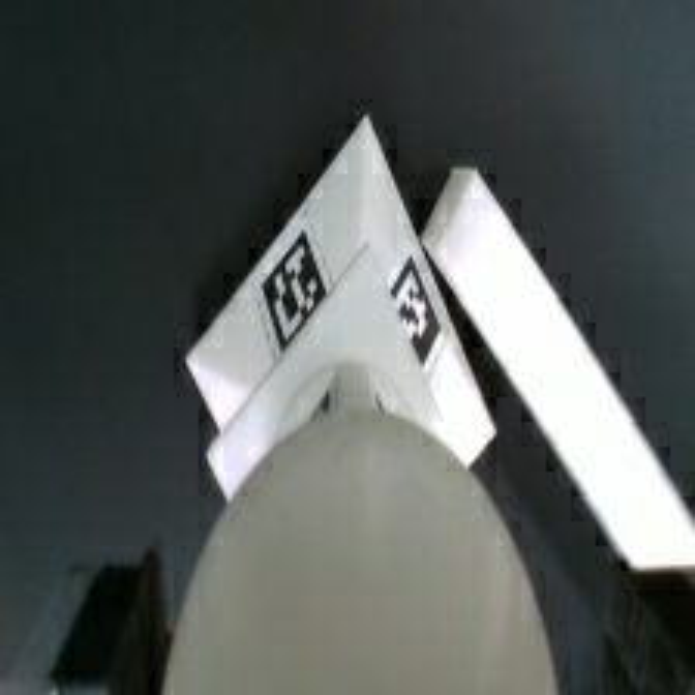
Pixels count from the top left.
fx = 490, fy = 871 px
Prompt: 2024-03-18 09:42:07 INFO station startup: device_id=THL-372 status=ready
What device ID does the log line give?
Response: The device ID is THL-372.

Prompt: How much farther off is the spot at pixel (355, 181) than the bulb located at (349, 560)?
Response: 0.103 metres

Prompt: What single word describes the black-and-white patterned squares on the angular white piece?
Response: Markers

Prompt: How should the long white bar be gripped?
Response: Across its narrow width.

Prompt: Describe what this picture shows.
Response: A large rounded, pale object with a narrow neck is in front of an angular white piece with black-and-white square markers, with a long white bar to the right on a dark surface.

